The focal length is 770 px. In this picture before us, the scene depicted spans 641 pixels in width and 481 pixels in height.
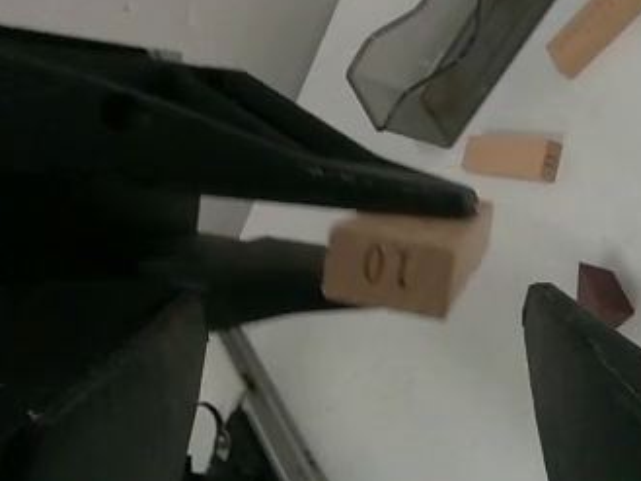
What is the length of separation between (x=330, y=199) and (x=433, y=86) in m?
0.371

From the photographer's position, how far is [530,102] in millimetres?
491

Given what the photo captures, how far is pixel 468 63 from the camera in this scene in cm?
53.6

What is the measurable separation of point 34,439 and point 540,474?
395 mm

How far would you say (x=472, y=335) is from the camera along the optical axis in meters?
0.498

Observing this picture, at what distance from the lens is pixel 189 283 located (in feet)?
0.535

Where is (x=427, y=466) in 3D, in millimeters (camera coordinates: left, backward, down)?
(-72, -514, 150)

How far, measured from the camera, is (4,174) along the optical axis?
0.144 meters

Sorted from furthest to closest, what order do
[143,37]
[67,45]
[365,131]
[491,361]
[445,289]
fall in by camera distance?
[143,37], [365,131], [491,361], [67,45], [445,289]

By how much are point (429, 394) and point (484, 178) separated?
0.497 feet

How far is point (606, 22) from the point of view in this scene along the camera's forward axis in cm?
43.2

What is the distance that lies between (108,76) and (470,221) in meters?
0.087

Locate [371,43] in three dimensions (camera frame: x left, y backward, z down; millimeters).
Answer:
(-37, -558, -144)

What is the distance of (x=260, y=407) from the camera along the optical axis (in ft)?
2.297

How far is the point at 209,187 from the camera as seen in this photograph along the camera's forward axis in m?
0.160

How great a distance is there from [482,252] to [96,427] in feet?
0.335

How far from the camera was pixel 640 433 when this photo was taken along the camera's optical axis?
79 mm

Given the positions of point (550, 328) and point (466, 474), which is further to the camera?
point (466, 474)

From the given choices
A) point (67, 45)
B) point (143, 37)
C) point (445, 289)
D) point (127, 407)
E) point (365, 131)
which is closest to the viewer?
point (127, 407)

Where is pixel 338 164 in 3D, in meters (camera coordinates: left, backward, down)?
(-0.004, -0.170, -0.017)

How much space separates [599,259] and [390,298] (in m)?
0.309

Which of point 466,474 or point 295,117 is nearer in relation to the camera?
point 295,117
